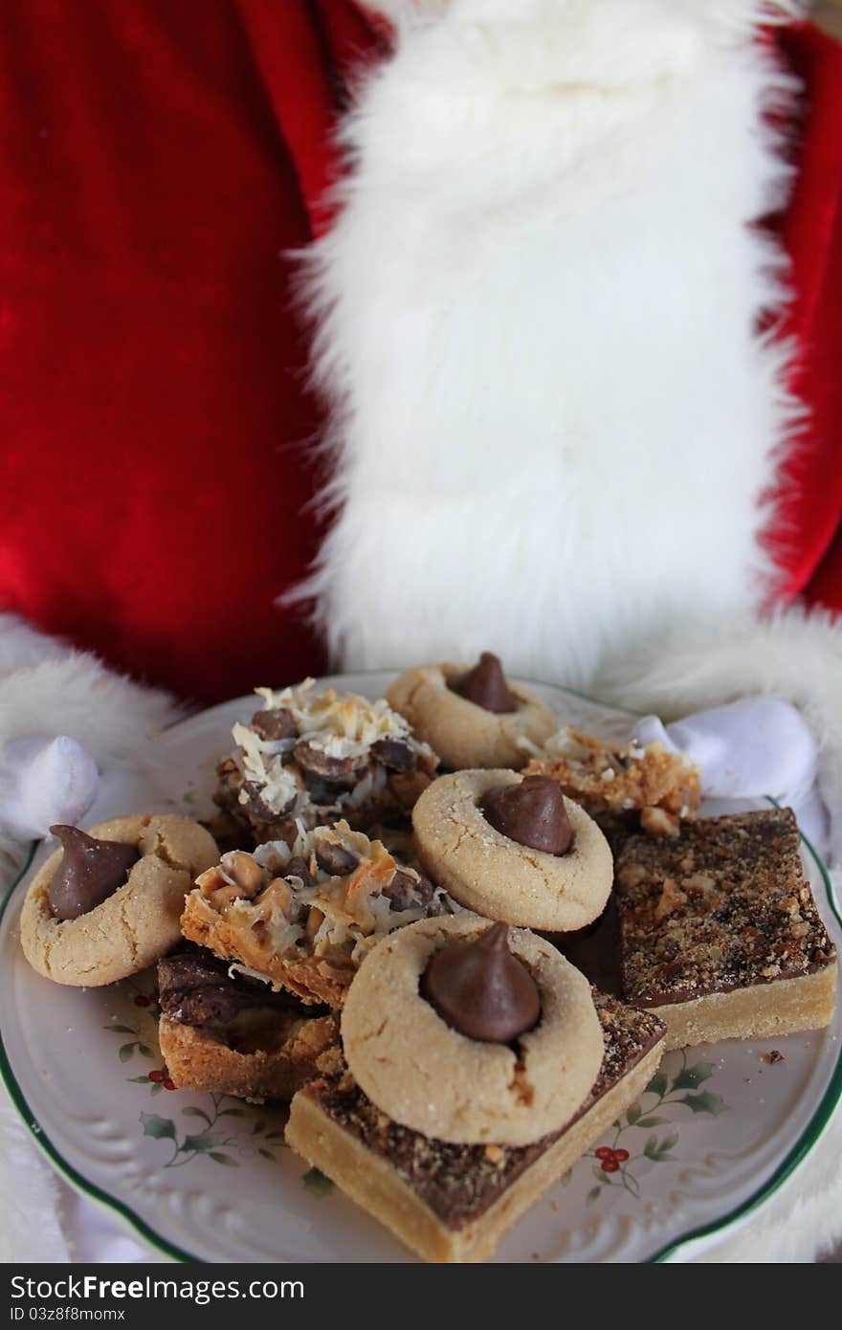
Edge to edge, how wide is the sugar coated cookie located at <464, 1063>? Roughly is fine.
51 millimeters.
how wide the chocolate kiss candy located at <483, 988> is? Roughly is fine.
23 millimeters.
Let's figure out how wide the chocolate layer bar located at <462, 1175> is. Roughly is fine.
50 millimeters.
Camera-to-sugar coated cookie located at <464, 1063> range? Roughly is fine.
322 millimeters.
